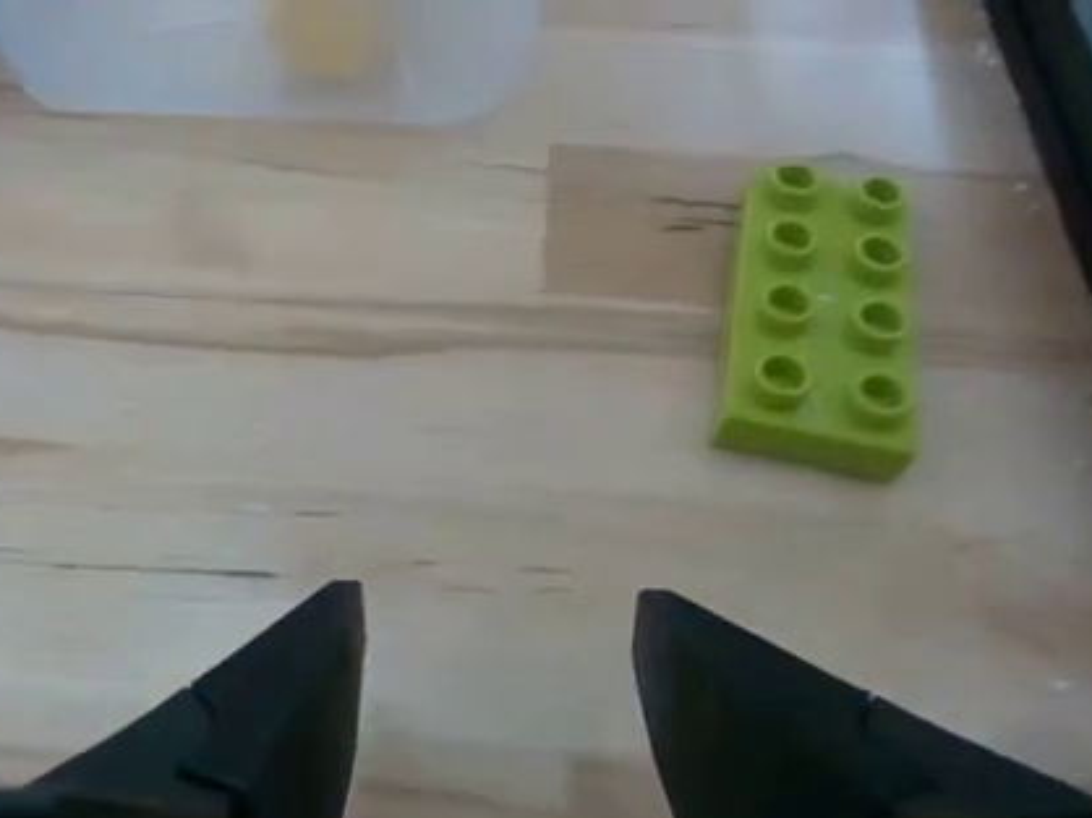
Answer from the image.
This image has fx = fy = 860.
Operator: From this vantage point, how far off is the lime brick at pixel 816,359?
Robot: Approximately 0.148m.
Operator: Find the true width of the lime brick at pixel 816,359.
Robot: Approximately 0.031m.
